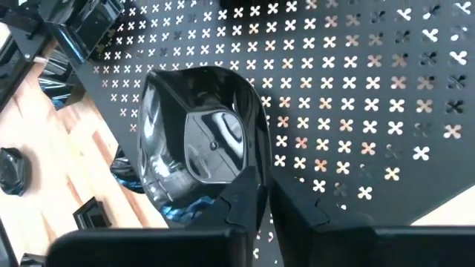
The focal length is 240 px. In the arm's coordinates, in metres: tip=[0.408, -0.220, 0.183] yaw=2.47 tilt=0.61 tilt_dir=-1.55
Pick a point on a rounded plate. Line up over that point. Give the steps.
Rounded plate: at (197, 144)
Where the gripper would land: (283, 171)
Error right in the picture ≈ -0.058 m
Error up in the picture ≈ 0.015 m
Picture right, in the arm's axes = (cos(yaw), sin(yaw)) = (cos(2.47), sin(2.47)) = (-0.783, 0.622)
Picture up, in the arm's axes = (-sin(yaw), cos(yaw)) = (-0.622, -0.783)
Move = error right × picture right + error up × picture up = -0.058 × (-0.783, 0.622) + 0.015 × (-0.622, -0.783) = (0.036, -0.048) m
New position = tip + move = (0.408, -0.220) + (0.036, -0.048) = (0.444, -0.268) m
Length of the move = √(0.036² + (-0.048)²) = 0.060 m
Already lined up (within 0.02 m)? 0.060 ≥ 0.02, so no
